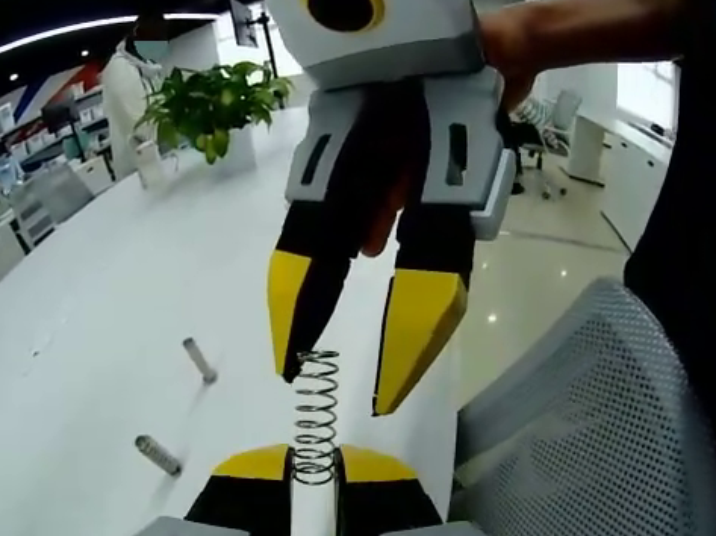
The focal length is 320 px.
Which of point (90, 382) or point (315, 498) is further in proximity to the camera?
point (90, 382)

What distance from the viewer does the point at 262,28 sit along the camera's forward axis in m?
1.65

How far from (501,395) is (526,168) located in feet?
11.48

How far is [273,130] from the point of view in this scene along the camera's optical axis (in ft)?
4.04

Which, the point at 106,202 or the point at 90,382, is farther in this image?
the point at 106,202

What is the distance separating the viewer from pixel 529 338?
1.31 m

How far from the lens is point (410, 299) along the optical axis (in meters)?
0.10

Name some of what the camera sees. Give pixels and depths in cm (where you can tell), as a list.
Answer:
- potted plant [214,105]: 62.8 cm
- person [140,82]
- grey mesh chair [585,438]

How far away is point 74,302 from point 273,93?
25.79 inches

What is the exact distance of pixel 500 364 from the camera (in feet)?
4.00

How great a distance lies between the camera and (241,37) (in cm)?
155.9

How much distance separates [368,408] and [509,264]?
1748mm

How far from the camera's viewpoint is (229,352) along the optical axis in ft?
1.02

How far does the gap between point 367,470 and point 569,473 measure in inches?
6.49

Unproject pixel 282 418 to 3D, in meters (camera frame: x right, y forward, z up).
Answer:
(-0.063, 0.249, -0.129)

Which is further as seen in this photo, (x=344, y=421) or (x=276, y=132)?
(x=276, y=132)

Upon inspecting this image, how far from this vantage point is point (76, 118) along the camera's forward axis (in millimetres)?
2445

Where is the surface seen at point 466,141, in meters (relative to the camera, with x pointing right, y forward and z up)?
(0.040, 0.104, 0.045)
